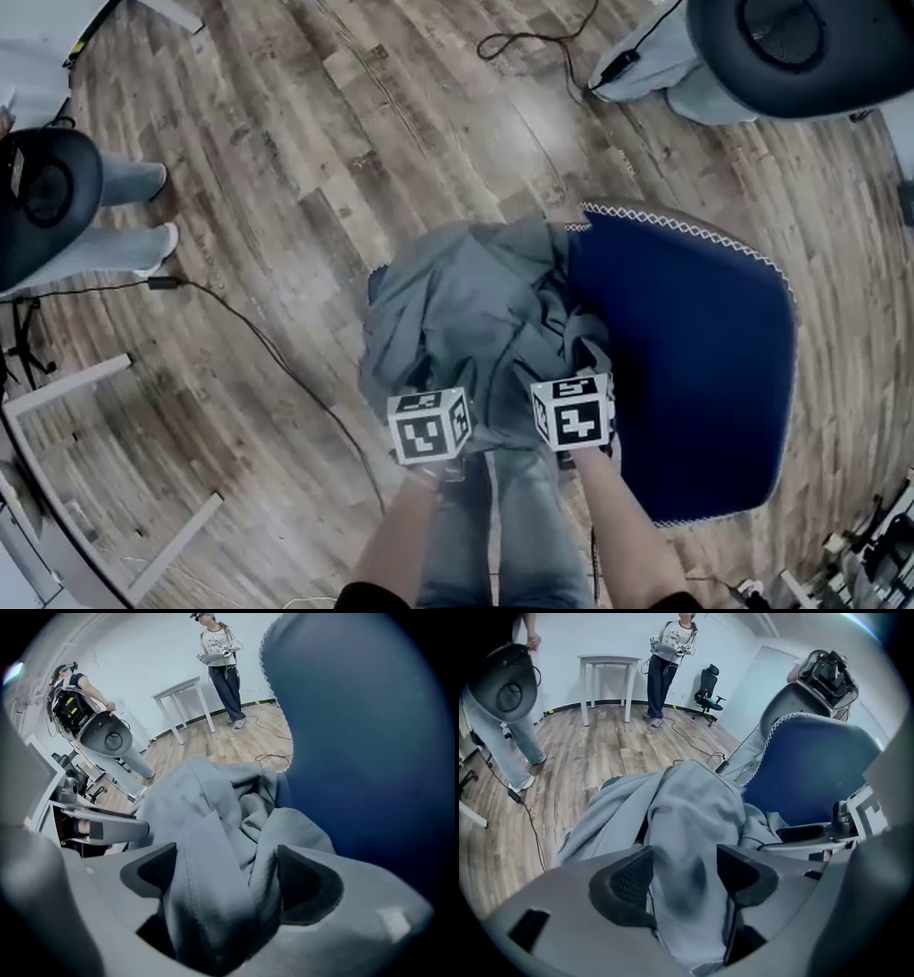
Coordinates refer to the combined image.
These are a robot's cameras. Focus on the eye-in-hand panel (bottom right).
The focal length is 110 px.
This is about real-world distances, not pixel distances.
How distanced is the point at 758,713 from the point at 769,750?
2.40 m

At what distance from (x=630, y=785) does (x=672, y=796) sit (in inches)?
2.67

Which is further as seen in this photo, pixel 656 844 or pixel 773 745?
pixel 773 745

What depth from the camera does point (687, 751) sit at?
42.67 inches

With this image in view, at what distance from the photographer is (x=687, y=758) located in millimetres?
1007

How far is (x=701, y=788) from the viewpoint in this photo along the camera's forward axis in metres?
0.16

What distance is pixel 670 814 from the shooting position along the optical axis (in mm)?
126

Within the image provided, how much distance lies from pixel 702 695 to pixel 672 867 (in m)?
2.49

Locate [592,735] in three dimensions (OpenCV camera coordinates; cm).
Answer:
(-88.7, -56.4, 74.5)

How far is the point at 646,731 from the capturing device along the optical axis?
104.5cm

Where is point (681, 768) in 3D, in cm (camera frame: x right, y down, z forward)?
(-0.7, -4.2, 16.6)

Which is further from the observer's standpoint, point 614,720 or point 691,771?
point 614,720

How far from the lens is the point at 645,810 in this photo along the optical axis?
0.13 meters

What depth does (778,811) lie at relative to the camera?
207 mm

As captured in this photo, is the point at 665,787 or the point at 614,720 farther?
the point at 614,720

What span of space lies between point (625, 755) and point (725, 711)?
262.2cm

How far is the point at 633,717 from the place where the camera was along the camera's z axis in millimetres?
1147

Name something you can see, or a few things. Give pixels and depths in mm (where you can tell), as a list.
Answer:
- chair [814,777]
- garment [693,819]: 132 mm
